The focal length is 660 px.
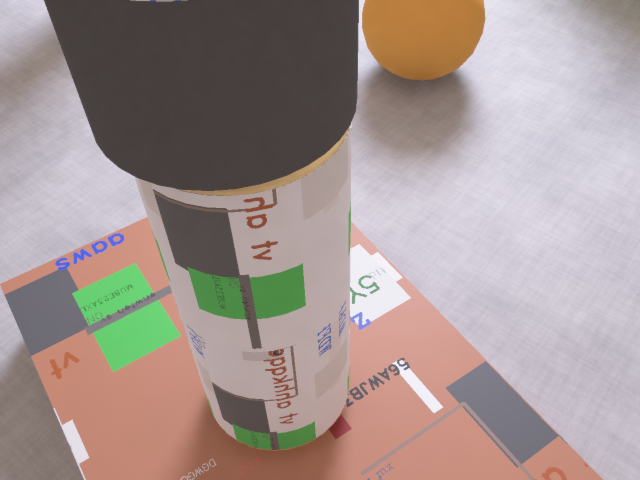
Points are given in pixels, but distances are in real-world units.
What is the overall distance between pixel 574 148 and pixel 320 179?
0.940ft

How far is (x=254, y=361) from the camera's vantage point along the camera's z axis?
0.184 m

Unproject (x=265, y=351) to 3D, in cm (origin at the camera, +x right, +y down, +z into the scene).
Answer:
(-1.5, 3.1, 18.0)

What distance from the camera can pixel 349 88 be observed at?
0.134m

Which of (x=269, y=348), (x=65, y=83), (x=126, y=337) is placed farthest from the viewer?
(x=65, y=83)

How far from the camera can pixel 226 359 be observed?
0.186 metres

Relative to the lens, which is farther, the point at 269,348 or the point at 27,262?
the point at 27,262

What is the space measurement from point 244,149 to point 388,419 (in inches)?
5.85

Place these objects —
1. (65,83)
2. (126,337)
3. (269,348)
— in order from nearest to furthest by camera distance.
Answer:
(269,348) → (126,337) → (65,83)

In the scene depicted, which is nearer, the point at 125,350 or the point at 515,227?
the point at 125,350

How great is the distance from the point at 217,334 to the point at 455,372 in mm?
112

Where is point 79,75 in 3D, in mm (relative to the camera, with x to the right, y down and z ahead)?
(-44, -30, 121)

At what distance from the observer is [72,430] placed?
24.0cm

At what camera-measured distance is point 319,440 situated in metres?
0.235

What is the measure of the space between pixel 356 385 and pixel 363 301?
40 millimetres

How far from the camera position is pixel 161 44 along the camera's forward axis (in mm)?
105

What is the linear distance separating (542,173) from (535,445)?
0.606 feet

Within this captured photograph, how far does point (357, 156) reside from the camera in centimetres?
38.5

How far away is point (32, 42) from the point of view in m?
0.478

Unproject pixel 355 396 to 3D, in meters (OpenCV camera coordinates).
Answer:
(0.013, 0.059, 0.246)

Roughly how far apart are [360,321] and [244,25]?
180 millimetres

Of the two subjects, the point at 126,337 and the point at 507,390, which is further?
the point at 126,337

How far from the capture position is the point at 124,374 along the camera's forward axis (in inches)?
10.05
